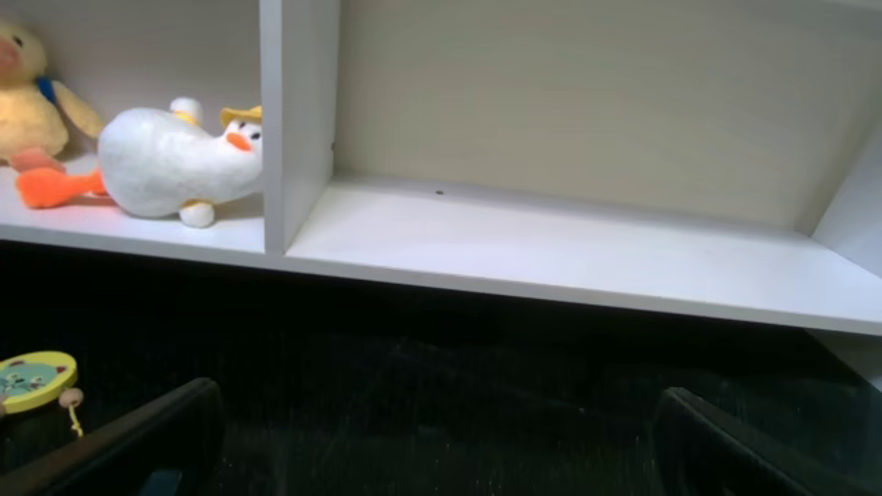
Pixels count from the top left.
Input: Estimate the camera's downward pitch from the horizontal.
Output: 27°.
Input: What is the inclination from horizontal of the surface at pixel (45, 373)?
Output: 2°.
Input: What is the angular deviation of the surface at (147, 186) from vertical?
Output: 1°.
